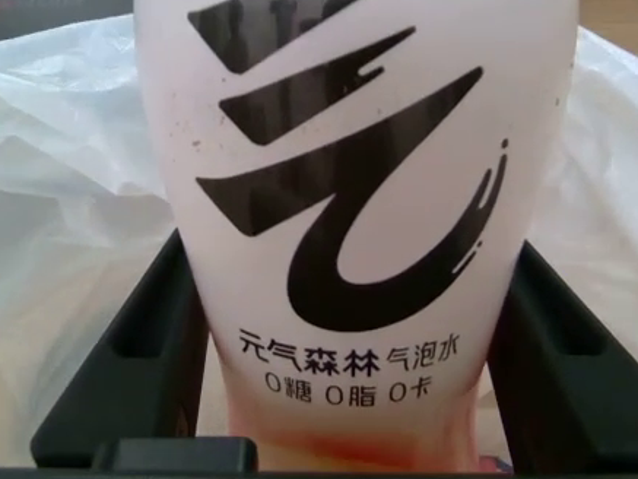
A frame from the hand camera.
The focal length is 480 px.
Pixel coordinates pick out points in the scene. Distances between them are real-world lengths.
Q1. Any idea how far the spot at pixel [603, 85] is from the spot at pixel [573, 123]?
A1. roughly 1.2 centimetres

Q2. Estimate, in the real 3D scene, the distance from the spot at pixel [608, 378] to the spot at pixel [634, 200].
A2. roughly 7.5 centimetres

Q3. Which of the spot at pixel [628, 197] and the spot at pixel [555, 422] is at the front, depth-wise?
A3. the spot at pixel [555, 422]

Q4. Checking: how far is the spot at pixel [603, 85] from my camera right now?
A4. roughly 12.9 centimetres

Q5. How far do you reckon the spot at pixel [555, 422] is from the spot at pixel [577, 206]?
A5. roughly 7.9 centimetres

